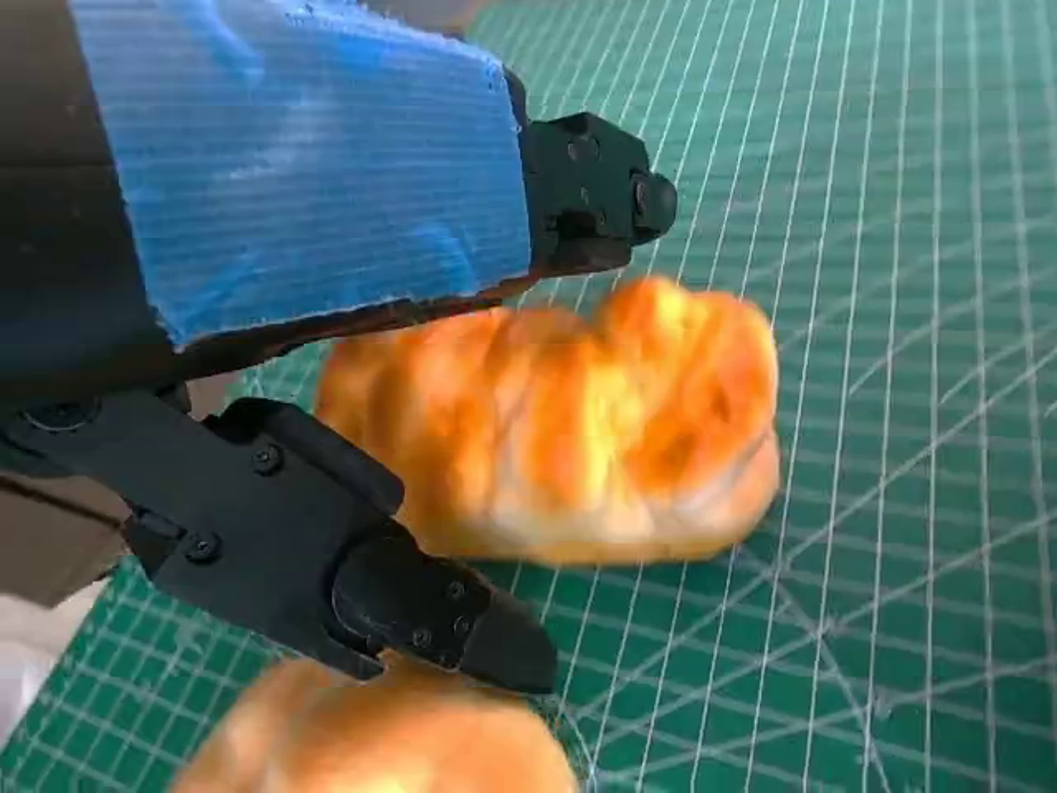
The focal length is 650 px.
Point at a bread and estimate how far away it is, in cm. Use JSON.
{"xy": [552, 436], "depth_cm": 12.8}
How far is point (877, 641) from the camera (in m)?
0.130
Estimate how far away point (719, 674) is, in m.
0.136
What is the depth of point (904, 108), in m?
0.215
